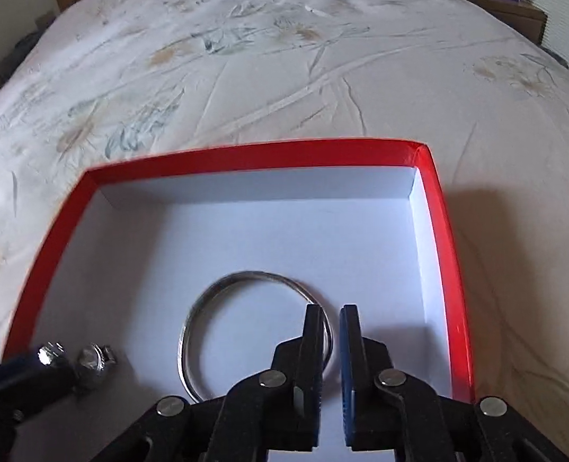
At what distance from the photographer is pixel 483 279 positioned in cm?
12.7

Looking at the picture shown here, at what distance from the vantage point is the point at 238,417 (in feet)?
0.22

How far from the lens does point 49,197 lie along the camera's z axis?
0.23 m

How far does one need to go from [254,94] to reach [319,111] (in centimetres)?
6.8

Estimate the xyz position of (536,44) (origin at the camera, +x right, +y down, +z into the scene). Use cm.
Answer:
(106.9, -84.0, 93.7)

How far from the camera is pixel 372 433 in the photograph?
6.4 centimetres

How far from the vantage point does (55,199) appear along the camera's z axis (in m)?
0.23

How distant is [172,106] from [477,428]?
1.019ft

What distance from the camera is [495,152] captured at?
0.558ft

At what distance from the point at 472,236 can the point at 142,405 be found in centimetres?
17.6

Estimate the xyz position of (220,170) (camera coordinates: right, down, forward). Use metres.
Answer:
(-0.035, -0.032, 0.170)

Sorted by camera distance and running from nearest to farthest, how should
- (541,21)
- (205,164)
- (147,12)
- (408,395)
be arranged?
(408,395), (205,164), (147,12), (541,21)

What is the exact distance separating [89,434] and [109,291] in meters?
0.08

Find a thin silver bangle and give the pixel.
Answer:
[216,293]

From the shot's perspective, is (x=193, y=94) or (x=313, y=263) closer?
(x=313, y=263)

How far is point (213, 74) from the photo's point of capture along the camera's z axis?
0.31 m

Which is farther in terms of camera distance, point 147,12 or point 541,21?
point 541,21

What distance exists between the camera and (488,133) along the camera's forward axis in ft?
0.60
